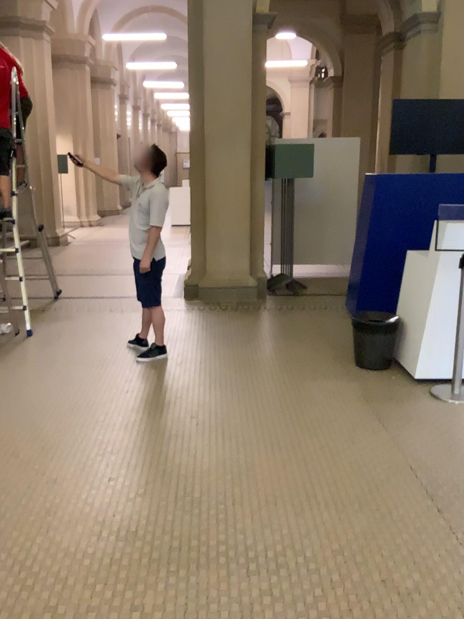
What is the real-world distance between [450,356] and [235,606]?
2.81 meters

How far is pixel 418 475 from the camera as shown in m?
3.20

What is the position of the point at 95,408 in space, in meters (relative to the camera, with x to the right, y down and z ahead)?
(-0.89, 0.65, 4.06)

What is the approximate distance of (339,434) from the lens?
145 inches

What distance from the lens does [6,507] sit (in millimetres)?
2872

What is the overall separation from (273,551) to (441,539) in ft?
2.37

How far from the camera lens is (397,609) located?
7.36ft

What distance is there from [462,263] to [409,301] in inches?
24.4

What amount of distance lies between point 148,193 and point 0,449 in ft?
7.35

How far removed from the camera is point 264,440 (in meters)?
3.61

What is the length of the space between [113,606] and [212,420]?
1.72 meters

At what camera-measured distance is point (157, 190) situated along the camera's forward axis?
4796 millimetres

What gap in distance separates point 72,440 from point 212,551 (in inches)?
52.5

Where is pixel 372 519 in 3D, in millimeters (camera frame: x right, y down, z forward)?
(625, 937, 2803)

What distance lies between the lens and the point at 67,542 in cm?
262

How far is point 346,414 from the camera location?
13.1ft

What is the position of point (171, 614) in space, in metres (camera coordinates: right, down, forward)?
(-0.21, 1.08, 2.21)

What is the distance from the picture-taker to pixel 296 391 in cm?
439
